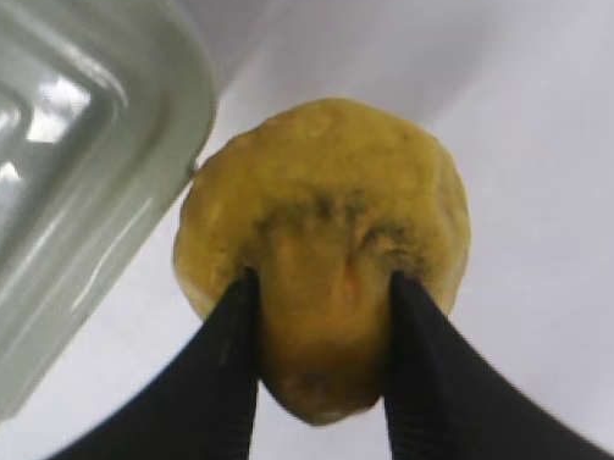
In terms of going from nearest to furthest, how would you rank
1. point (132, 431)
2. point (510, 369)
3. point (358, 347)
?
1. point (132, 431)
2. point (358, 347)
3. point (510, 369)

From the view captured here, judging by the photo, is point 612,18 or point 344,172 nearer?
point 344,172

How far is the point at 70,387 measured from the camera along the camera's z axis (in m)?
0.237

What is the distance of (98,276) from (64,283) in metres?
0.012

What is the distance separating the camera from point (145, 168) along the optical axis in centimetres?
21.2

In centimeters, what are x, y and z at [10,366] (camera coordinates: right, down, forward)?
(-10.9, 5.0, 22.9)

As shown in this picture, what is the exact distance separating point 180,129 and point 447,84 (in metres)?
0.100

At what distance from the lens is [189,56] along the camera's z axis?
0.201 meters

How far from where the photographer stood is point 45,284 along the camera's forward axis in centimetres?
22.0

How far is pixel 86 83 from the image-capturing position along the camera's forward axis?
0.198 m

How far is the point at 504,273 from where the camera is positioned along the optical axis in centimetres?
26.0

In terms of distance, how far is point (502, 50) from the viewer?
22.1 cm

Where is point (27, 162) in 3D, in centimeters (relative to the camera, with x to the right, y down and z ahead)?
(-9.3, -2.3, 20.4)

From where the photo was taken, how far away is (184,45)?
199 mm

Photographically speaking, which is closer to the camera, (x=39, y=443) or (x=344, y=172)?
(x=344, y=172)

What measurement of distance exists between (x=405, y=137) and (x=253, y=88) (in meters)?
0.097

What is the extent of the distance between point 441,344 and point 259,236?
0.134ft

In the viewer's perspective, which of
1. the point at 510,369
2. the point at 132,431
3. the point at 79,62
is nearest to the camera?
the point at 132,431

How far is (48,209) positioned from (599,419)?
0.271 metres

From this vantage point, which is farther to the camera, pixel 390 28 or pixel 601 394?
pixel 601 394

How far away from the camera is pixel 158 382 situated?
0.084 metres

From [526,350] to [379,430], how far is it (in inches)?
3.02

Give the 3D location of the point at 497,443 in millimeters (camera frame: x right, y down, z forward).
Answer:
(22, 24, 69)
